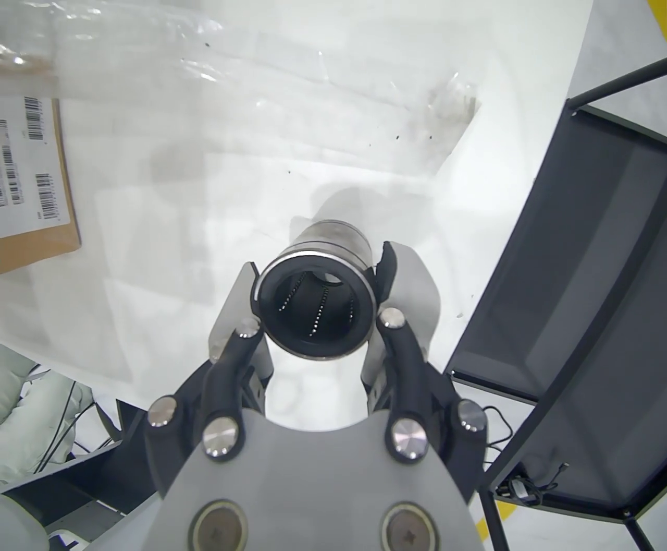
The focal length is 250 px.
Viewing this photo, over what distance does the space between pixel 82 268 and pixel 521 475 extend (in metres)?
0.749

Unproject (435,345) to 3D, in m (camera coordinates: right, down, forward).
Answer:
(0.078, 0.056, 0.170)

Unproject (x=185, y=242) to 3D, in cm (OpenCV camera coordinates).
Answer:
(-10.2, -1.6, 18.0)

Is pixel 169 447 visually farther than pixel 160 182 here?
No

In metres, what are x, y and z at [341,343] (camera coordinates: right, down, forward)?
(0.007, 0.032, 0.102)

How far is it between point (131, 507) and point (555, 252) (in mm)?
1195

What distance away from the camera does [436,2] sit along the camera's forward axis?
0.107 m

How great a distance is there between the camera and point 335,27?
4.71 inches

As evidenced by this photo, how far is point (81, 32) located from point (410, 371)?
270 millimetres

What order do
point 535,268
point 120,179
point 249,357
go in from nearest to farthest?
point 249,357 < point 120,179 < point 535,268

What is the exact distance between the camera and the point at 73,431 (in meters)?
0.615

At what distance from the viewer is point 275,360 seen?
203 millimetres

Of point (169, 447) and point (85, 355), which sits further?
point (85, 355)

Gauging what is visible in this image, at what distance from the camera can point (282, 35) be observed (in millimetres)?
125

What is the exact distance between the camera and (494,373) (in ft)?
2.486

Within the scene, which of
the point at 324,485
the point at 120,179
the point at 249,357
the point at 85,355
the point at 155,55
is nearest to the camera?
the point at 324,485

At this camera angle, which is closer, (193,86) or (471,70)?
(471,70)

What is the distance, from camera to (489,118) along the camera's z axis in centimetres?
12.0

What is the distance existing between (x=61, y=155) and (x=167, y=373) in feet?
0.668

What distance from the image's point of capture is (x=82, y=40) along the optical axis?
0.142m

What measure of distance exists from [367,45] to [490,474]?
2.249ft

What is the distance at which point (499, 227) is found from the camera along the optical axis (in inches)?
5.37

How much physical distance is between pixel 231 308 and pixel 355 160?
0.103 m
